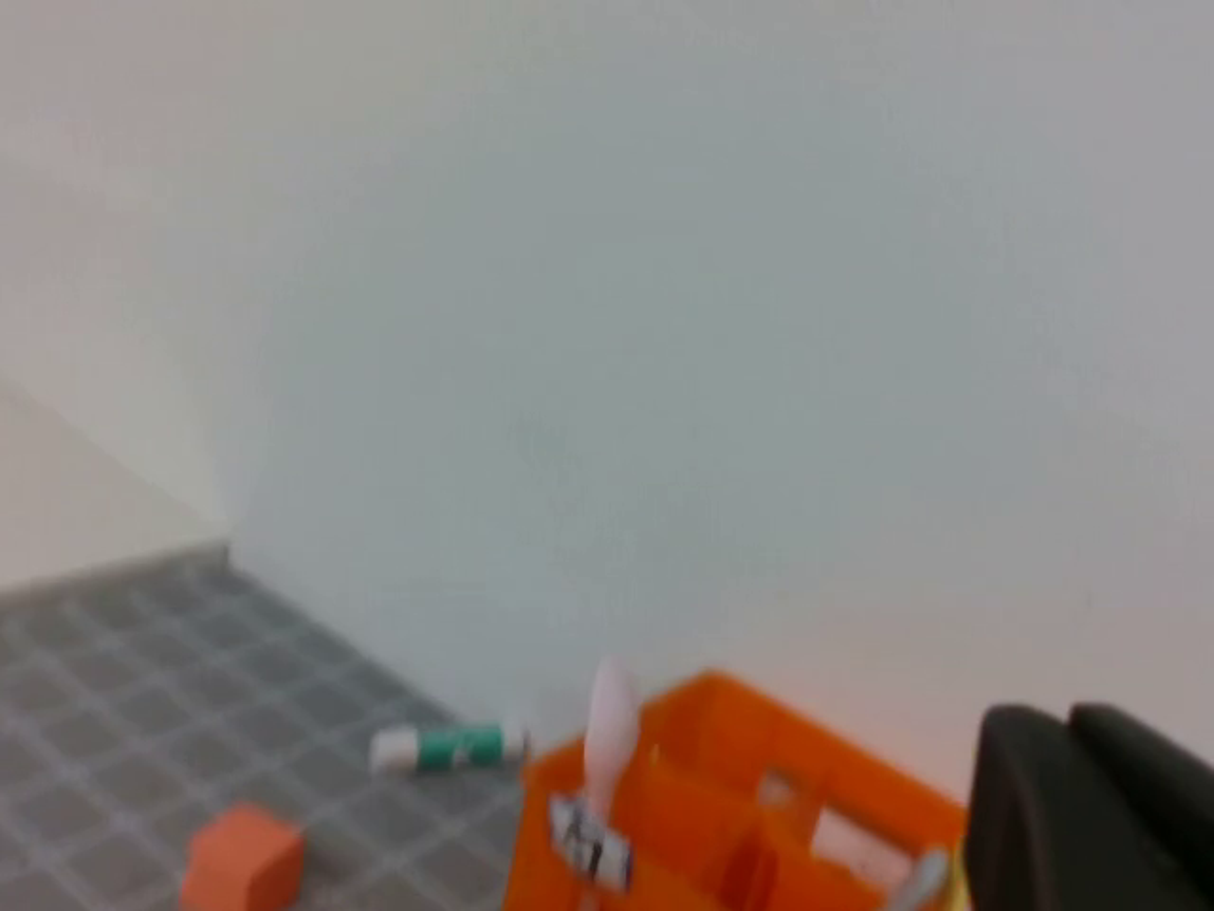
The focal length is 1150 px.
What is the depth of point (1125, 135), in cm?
40.8
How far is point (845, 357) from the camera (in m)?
0.490
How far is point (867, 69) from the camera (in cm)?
46.2
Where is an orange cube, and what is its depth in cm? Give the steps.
Location: (247, 858)
Edges: (190, 857), (302, 857)
Size in the image = 302 − 190 = 112 px
Real size ≈ 4.6 cm
Depth = focal length × real size / size in the image = 1150 × 4.6 / 112 = 47.2 cm
